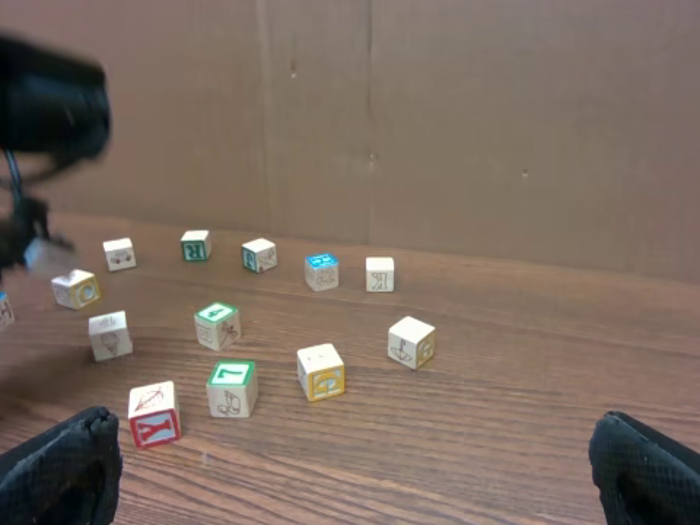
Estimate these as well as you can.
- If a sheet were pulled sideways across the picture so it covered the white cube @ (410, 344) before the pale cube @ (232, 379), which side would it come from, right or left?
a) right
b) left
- a
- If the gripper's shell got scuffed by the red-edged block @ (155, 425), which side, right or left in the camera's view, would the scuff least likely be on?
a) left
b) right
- b
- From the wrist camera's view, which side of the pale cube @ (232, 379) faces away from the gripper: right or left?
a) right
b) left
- b
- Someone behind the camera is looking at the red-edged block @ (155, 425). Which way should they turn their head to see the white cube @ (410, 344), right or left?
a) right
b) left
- a
